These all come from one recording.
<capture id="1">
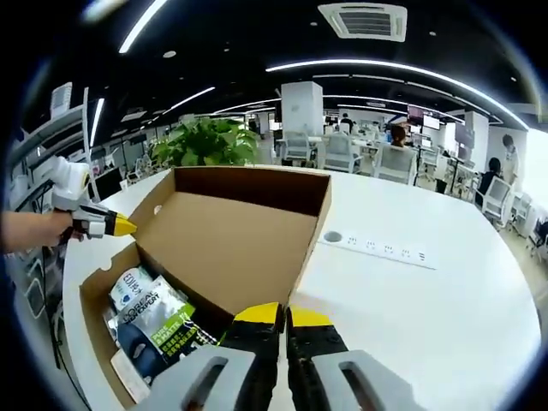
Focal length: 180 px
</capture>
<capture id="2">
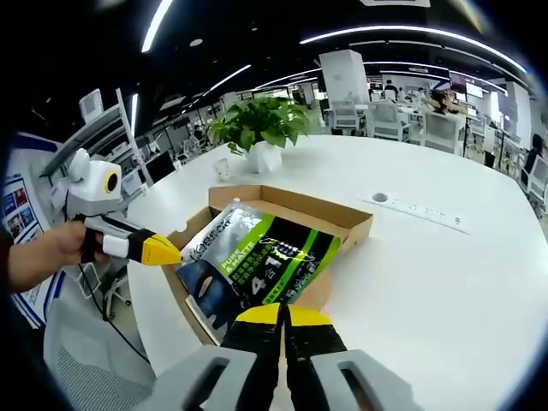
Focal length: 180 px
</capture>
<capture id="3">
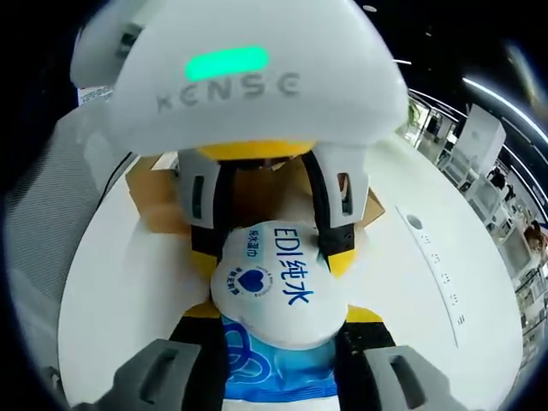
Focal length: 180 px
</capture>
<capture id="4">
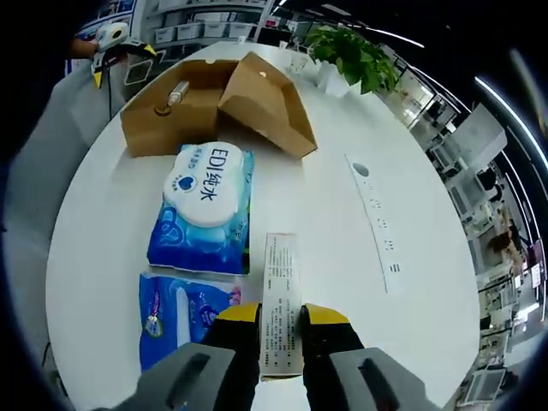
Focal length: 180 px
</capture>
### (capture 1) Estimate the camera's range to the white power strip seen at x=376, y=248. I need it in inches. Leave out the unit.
13.5

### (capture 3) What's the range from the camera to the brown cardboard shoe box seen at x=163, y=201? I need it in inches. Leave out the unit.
6.1

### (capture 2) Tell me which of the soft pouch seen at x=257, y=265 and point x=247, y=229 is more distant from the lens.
point x=247, y=229

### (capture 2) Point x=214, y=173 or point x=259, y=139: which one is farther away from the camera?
point x=214, y=173

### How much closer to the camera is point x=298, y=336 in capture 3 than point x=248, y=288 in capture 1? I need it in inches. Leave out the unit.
3.6

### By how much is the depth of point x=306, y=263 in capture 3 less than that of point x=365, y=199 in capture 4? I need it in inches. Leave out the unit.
8.2

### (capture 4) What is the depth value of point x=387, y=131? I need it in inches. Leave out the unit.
22.2

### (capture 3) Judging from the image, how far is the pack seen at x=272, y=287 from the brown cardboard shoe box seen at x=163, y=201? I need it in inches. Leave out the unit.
5.8

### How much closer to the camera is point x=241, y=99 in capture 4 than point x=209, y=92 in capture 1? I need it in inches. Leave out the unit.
155.3

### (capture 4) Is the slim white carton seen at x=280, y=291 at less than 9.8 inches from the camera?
yep

